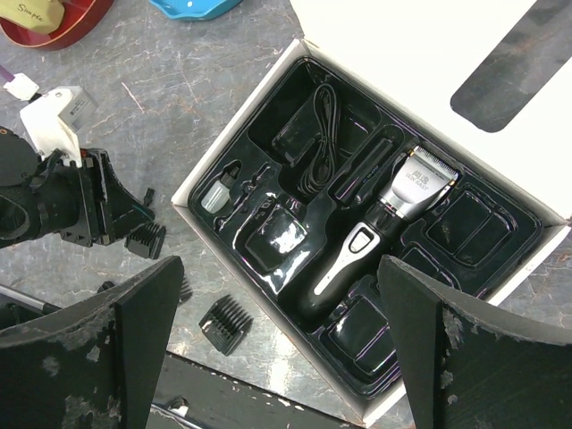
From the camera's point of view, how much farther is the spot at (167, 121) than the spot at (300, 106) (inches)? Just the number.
3.3
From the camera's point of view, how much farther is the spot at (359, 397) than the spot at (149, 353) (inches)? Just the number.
6.3
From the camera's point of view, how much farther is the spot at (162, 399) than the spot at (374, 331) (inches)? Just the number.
4.4
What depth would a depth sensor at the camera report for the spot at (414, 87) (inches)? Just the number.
11.1
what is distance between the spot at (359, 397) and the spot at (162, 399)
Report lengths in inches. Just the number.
10.0
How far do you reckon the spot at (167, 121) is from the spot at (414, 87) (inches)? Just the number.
12.3
